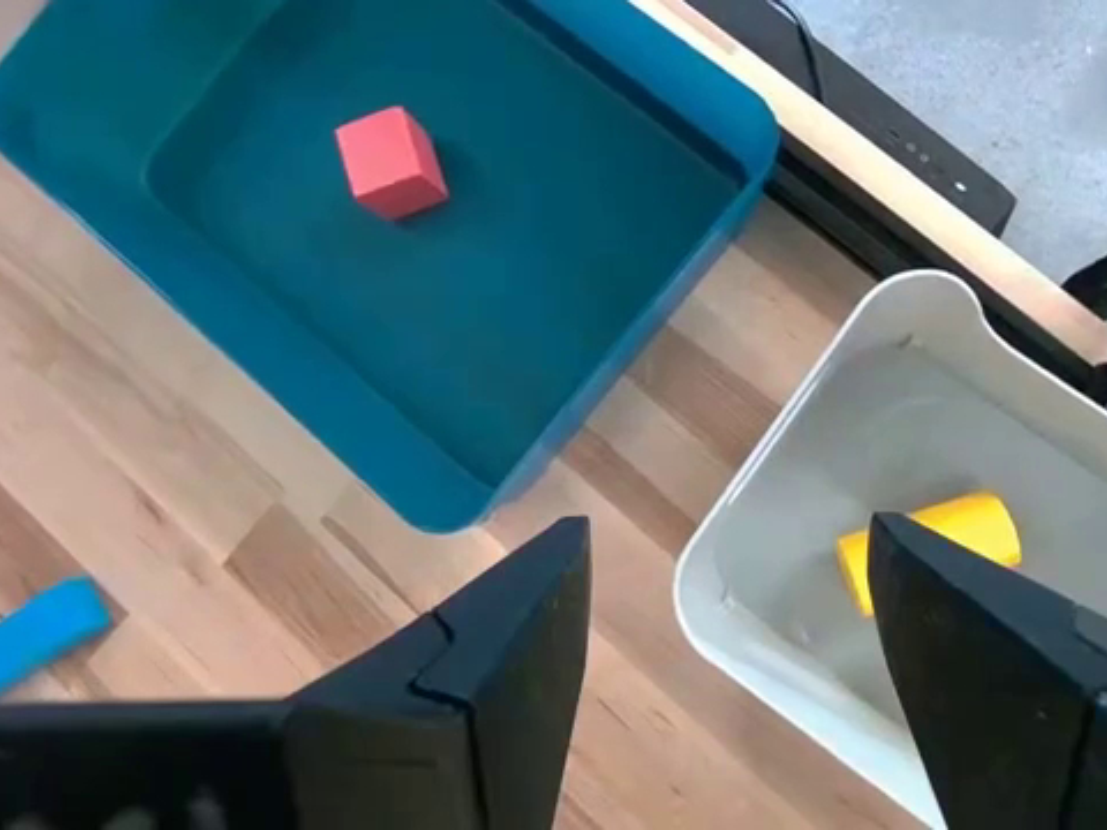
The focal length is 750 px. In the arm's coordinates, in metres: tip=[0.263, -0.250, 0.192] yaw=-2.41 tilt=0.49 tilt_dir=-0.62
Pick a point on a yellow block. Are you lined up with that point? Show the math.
Yellow block: at (967, 519)
Going straight down, the gripper lands at: (751, 520)
Offset right in the picture ≈ 0.079 m
Offset up in the picture ≈ 0.001 m
Picture right, in the arm's axes = (cos(yaw), sin(yaw)) = (cos(-2.41), sin(-2.41)) = (-0.744, -0.668)
Picture up, in the arm's axes = (-sin(yaw), cos(yaw)) = (0.668, -0.744)
Move = offset right * picture right + offset up * picture up = 0.079 * (-0.744, -0.668) + 0.001 * (0.668, -0.744) = (-0.058, -0.054) m
Target = tip + move = (0.263, -0.250) + (-0.058, -0.054) = (0.205, -0.304) m
Length of the move = sqrt((-0.058)^2 + (-0.054)^2) = 0.079 m
Lined up (within 0.02 m)? 0.079 >= 0.02, so no
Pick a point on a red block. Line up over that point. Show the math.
Red block: at (393, 171)
Going straight down, the gripper lands at: (751, 520)
Offset right in the picture ≈ -0.142 m
Offset up in the picture ≈ 0.138 m
Picture right, in the arm's axes = (cos(yaw), sin(yaw)) = (cos(-2.41), sin(-2.41)) = (-0.744, -0.668)
Picture up, in the arm's axes = (-sin(yaw), cos(yaw)) = (0.668, -0.744)
Move = offset right * picture right + offset up * picture up = -0.142 * (-0.744, -0.668) + 0.138 * (0.668, -0.744) = (0.198, -0.008) m
Target = tip + move = (0.263, -0.250) + (0.198, -0.008) = (0.461, -0.258) m
Length of the move = sqrt(0.198^2 + (-0.008)^2) = 0.198 m
Lined up already (within 0.02 m)? 0.198 >= 0.02, so no
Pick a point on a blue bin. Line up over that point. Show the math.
Blue bin: at (439, 333)
Going straight down, the gripper lands at: (751, 520)
Offset right in the picture ≈ -0.135 m
Offset up in the picture ≈ 0.081 m
Picture right, in the arm's axes = (cos(yaw), sin(yaw)) = (cos(-2.41), sin(-2.41)) = (-0.744, -0.668)
Picture up, in the arm's axes = (-sin(yaw), cos(yaw)) = (0.668, -0.744)
Move = offset right * picture right + offset up * picture up = -0.135 * (-0.744, -0.668) + 0.081 * (0.668, -0.744) = (0.155, 0.030) m
Target = tip + move = (0.263, -0.250) + (0.155, 0.030) = (0.418, -0.220) m
Length of the move = sqrt(0.155^2 + 0.030^2) = 0.158 m
Lined up already (within 0.02 m)? 0.158 >= 0.02, so no
